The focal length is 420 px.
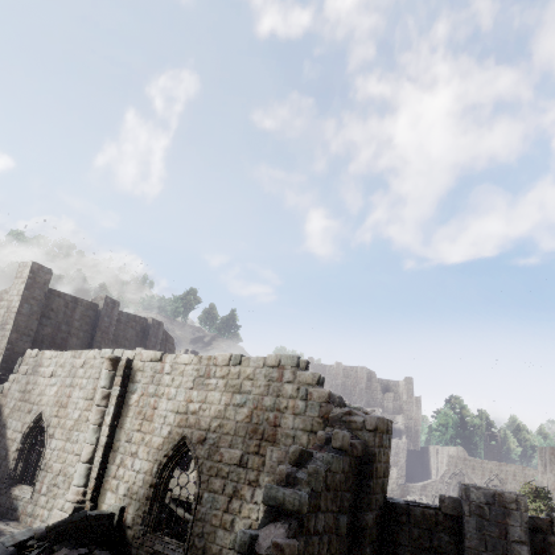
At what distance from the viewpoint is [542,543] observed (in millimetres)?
9248

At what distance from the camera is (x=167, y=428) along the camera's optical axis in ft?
45.1

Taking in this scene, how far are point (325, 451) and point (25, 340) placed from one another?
64.1 ft

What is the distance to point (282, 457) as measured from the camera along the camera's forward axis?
11.2 meters

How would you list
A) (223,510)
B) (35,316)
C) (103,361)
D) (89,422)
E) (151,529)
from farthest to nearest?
(35,316), (103,361), (89,422), (151,529), (223,510)

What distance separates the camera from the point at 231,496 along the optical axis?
11.5 metres

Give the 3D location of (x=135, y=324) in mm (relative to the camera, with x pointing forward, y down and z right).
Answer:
(29216, 3536, -10017)

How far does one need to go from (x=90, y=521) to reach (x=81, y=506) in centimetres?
178

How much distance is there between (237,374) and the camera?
13166 millimetres

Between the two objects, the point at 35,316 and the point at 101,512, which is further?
the point at 35,316

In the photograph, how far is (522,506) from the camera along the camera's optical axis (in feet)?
30.5

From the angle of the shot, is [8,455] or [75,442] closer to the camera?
[75,442]

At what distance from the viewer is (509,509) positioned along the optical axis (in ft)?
30.7

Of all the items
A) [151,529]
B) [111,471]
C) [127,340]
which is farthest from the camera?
[127,340]

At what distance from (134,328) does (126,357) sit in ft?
46.5

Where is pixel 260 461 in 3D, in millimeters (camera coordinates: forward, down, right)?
(11568, 5301, -482)

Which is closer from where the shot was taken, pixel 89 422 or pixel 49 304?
pixel 89 422

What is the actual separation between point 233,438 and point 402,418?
59610 millimetres

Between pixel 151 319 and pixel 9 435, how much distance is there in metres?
13.1

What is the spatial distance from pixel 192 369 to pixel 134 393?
9.20ft

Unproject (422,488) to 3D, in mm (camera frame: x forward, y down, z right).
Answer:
(50695, 26340, 17735)

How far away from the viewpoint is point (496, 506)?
9.44 metres

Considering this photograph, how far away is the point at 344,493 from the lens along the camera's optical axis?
30.0ft
